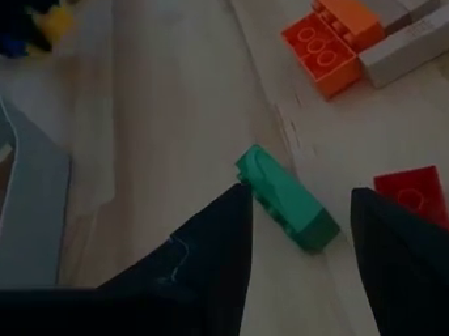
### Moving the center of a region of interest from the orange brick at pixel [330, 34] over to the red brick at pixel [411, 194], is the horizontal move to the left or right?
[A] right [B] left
[A]

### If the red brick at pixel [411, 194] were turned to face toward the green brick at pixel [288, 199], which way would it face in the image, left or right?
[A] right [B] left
[B]

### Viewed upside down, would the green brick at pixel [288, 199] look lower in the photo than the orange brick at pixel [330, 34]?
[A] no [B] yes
[A]

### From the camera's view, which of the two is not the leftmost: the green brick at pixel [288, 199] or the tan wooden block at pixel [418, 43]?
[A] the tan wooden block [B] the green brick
[A]

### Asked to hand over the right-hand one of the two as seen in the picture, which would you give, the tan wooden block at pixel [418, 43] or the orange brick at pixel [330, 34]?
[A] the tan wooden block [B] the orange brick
[A]

